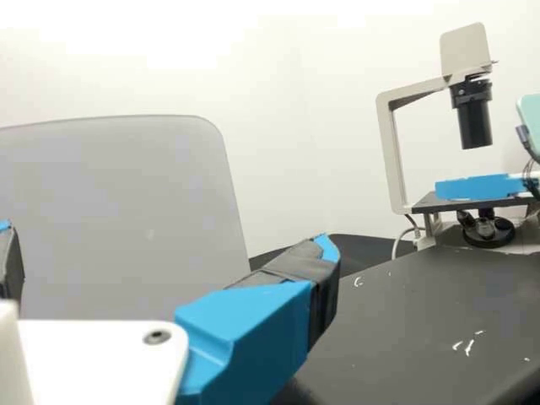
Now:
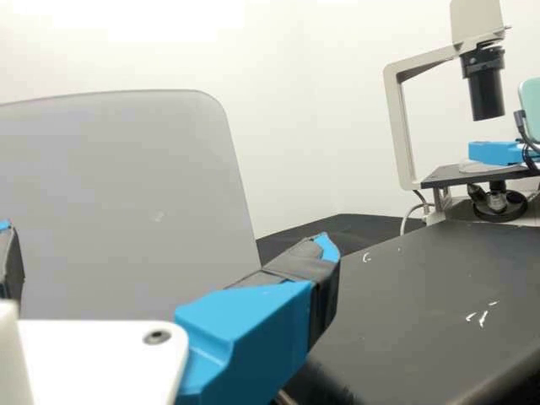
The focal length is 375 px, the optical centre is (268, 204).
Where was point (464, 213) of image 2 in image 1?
[454, 239]
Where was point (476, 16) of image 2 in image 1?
[464, 50]
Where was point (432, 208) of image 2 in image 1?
[423, 232]
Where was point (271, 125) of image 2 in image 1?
[266, 146]
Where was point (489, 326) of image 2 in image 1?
[475, 355]
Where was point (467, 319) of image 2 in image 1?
[454, 348]
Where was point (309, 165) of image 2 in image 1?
[303, 186]
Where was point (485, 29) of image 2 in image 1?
[473, 62]
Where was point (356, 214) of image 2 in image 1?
[349, 236]
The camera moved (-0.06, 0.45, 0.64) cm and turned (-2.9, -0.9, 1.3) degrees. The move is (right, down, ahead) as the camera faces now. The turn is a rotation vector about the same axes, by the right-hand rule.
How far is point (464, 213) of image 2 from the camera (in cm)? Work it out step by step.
Match in image 1: (454, 239)
Lens distortion: small
Corrected for the turn = (454, 239) rotated by (2.9, 0.9, -1.3) degrees = (461, 216)
Disparity in x = 461 - 464 = -3 px, too small to triangulate
Estimated depth ≈ 60.4 cm
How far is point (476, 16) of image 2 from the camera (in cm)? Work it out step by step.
Match in image 1: (464, 50)
Lens distortion: small
Corrected for the turn = (464, 50) rotated by (2.9, 0.9, -1.3) degrees = (472, 21)
Disparity in y = 21 - 16 = 5 px, too small to triangulate
Estimated depth ≈ 55.1 cm
